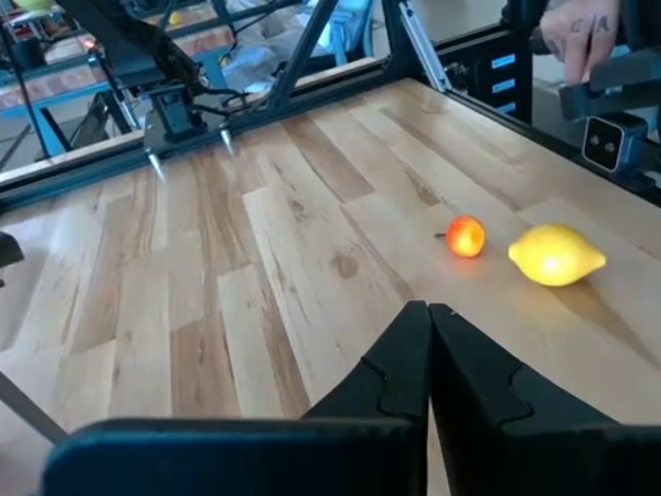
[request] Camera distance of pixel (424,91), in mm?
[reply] 703 millimetres
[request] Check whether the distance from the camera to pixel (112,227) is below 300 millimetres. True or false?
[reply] false
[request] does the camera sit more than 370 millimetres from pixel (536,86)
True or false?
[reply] true
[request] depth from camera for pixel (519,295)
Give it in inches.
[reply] 12.8 inches
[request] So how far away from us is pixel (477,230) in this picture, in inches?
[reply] 14.2 inches
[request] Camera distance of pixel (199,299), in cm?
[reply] 42.3 centimetres
